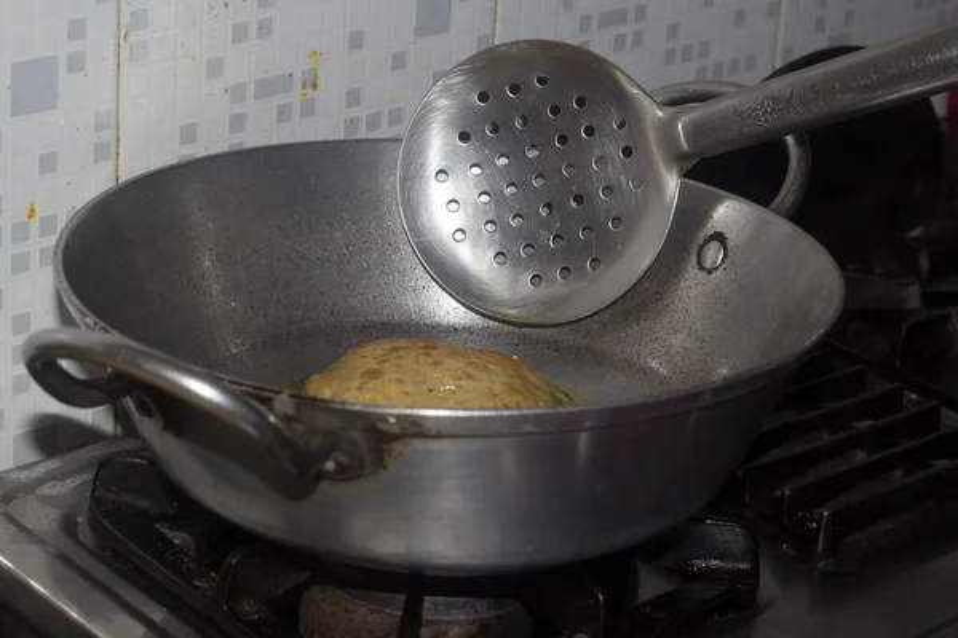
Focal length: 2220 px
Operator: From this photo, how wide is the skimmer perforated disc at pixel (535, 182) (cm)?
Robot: Somewhere near 11.8 centimetres.
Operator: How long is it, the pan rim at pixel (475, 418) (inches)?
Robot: About 9.7 inches, I think.
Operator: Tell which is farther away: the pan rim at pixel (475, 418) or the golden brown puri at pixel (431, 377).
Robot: The golden brown puri sits farther back.
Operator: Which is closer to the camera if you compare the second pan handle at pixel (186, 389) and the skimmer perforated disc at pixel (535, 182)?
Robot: It looks like the second pan handle is nearer.
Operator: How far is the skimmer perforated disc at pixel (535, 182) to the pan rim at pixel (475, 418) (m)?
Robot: Estimated: 0.252 metres.
